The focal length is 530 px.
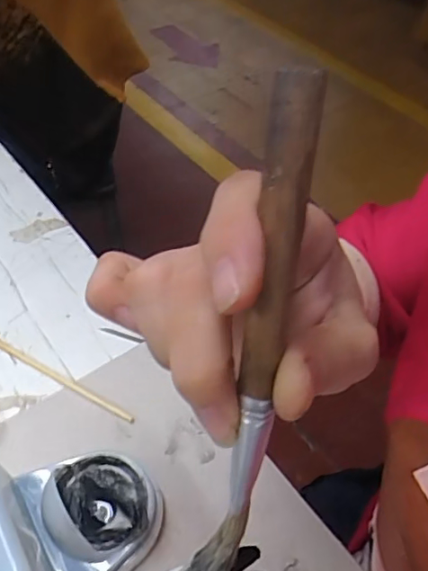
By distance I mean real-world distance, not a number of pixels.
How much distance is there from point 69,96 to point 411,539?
80.3cm

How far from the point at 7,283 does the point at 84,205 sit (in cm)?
54.0

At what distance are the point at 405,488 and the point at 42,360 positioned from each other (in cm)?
30.7

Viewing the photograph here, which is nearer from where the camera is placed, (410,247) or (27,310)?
(410,247)

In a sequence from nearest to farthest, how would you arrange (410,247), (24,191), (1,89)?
(410,247) → (24,191) → (1,89)

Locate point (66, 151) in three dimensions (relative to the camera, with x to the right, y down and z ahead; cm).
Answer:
(-25.4, -23.2, 92.9)

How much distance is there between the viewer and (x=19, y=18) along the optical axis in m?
0.725

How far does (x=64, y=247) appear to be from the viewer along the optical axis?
549 mm

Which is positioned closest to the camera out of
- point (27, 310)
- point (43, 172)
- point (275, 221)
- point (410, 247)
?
point (275, 221)

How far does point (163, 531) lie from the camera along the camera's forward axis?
36.4cm

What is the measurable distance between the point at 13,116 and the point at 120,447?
63.1 cm

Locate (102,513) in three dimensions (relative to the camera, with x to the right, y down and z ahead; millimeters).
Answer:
(-74, 151, 351)

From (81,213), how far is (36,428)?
2.217ft

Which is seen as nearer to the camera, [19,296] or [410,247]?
[410,247]

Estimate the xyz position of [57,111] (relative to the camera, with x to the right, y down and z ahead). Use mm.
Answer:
(-251, -279, 866)

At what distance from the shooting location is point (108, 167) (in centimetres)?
102.1

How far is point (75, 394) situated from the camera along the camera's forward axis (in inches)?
17.08

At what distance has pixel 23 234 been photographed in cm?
56.0

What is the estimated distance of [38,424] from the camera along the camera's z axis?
0.418 m

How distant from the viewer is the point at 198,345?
5.53 inches

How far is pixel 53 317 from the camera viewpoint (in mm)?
485

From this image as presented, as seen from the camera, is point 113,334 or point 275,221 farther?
point 113,334

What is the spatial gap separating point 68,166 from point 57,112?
109 mm
